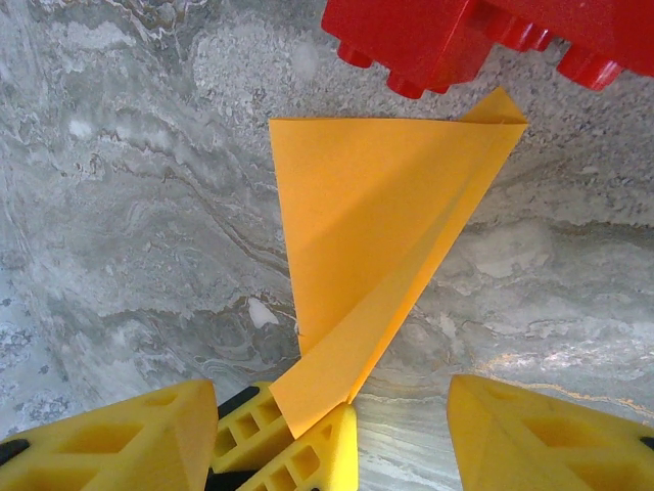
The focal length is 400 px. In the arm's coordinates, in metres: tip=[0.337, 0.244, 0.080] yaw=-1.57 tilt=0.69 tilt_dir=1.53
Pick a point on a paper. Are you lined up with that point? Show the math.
Paper: pixel (380, 194)
Going straight down, the gripper lands at: (447, 289)
Error right in the image ≈ -0.025 m
Error up in the image ≈ 0.030 m
Image right, in the arm's axes = (cos(yaw), sin(yaw)) = (cos(-1.57), sin(-1.57)) = (0.001, -1.000)
Image up, in the arm's axes = (-sin(yaw), cos(yaw)) = (1.000, 0.001)
Move = error right × image right + error up × image up = -0.025 × (0.001, -1.000) + 0.030 × (1.000, 0.001) = (0.030, 0.025) m
Target = tip + move = (0.337, 0.244) + (0.030, 0.025) = (0.367, 0.269) m
Length of the move = √(0.030² + 0.025²) = 0.039 m
Lined up (within 0.02 m)? 0.039 ≥ 0.02, so no
